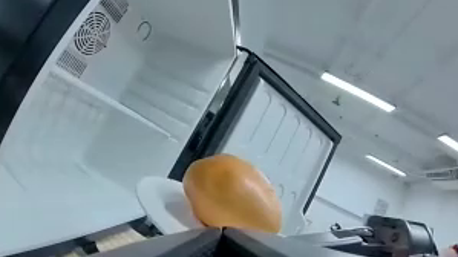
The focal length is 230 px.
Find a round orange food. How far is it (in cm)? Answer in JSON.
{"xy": [225, 190], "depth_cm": 18.8}
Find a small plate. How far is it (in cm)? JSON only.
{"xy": [164, 204], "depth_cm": 18.3}
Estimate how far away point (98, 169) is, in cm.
49.7
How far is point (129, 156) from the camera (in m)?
0.50
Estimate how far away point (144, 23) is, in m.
0.51
